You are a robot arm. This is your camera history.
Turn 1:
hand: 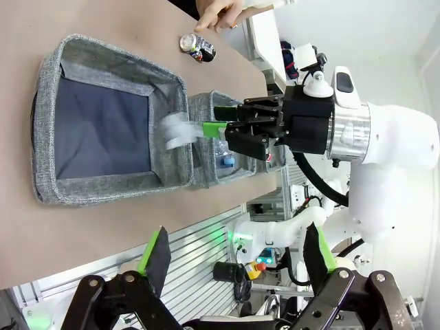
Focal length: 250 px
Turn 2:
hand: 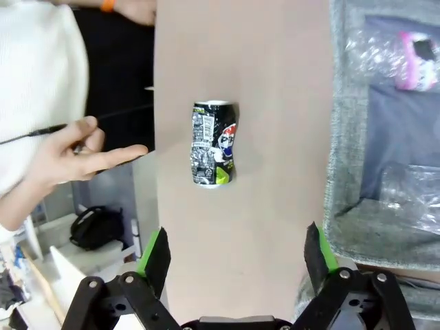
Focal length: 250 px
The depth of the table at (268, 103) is 30 cm.
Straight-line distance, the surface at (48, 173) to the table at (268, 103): 29 cm.
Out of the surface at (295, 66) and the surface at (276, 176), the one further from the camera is the surface at (276, 176).
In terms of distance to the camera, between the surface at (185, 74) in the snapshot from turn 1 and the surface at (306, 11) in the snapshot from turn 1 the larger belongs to the surface at (306, 11) in the snapshot from turn 1.
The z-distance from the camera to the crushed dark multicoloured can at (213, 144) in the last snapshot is 31 cm.
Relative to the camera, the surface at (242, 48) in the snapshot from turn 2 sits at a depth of 30 cm.
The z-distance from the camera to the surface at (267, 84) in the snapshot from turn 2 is 29 cm.
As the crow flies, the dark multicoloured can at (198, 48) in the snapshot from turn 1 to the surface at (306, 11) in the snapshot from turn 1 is 229 cm.
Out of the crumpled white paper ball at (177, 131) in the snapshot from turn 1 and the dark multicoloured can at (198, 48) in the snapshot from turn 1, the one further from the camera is the dark multicoloured can.
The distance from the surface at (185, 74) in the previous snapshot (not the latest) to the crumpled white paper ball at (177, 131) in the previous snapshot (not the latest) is 30 cm.
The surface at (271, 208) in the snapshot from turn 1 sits 274 cm from the camera.
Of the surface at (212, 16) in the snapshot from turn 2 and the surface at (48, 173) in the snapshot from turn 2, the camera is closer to the surface at (48, 173) in the snapshot from turn 2.
